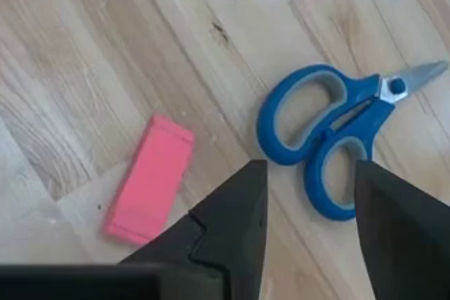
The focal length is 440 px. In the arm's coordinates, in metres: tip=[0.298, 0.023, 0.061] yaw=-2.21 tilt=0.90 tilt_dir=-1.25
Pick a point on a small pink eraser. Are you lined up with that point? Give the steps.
Small pink eraser: pixel (139, 210)
Spot straight below the gripper: (179, 202)
Offset right in the picture ≈ -0.015 m
Offset up in the picture ≈ -0.004 m
Picture right, in the arm's axes = (cos(yaw), sin(yaw)) = (cos(-2.21), sin(-2.21)) = (-0.597, -0.803)
Picture up, in the arm's axes = (-sin(yaw), cos(yaw)) = (0.803, -0.597)
Move = offset right × picture right + offset up × picture up = -0.015 × (-0.597, -0.803) + (-0.004) × (0.803, -0.597) = (0.006, 0.014) m
New position = tip + move = (0.298, 0.023) + (0.006, 0.014) = (0.304, 0.037) m
Length of the move = √(0.006² + 0.014²) = 0.015 m
Lined up (within 0.02 m)? 0.015 < 0.02, so yes
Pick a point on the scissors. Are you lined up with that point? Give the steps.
Scissors: pixel (372, 92)
Spot straight below the gripper: (179, 202)
Offset right in the picture ≈ 0.115 m
Offset up in the picture ≈ 0.070 m
Picture right, in the arm's axes = (cos(yaw), sin(yaw)) = (cos(-2.21), sin(-2.21)) = (-0.597, -0.803)
Picture up, in the arm's axes = (-sin(yaw), cos(yaw)) = (0.803, -0.597)
Move = offset right × picture right + offset up × picture up = 0.115 × (-0.597, -0.803) + 0.070 × (0.803, -0.597) = (-0.012, -0.134) m
New position = tip + move = (0.298, 0.023) + (-0.012, -0.134) = (0.286, -0.111) m
Length of the move = √((-0.012)² + (-0.134)²) = 0.135 m
Lined up (within 0.02 m)? 0.135 ≥ 0.02, so no
